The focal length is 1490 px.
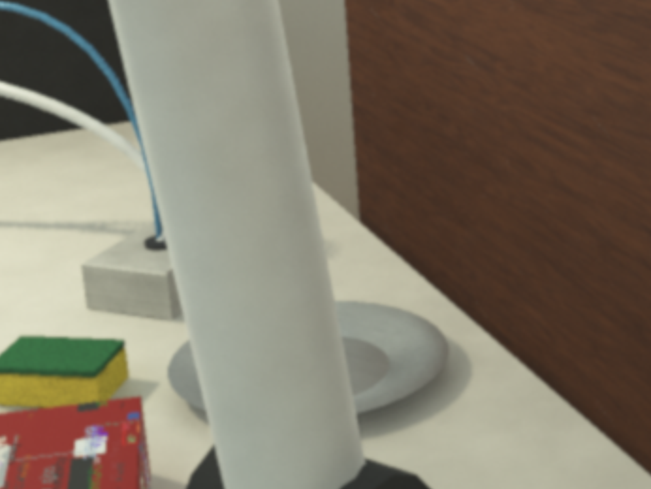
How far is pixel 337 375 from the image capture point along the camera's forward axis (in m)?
0.540

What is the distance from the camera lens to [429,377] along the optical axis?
1111 millimetres

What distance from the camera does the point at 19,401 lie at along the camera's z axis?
1153 mm

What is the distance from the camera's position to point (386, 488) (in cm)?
55.5

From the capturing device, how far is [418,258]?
185.7 cm

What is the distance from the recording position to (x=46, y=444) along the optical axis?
3.177 feet

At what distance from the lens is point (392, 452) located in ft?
3.416

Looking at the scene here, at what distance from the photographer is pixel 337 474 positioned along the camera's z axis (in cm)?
55.0

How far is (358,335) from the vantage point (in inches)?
47.82
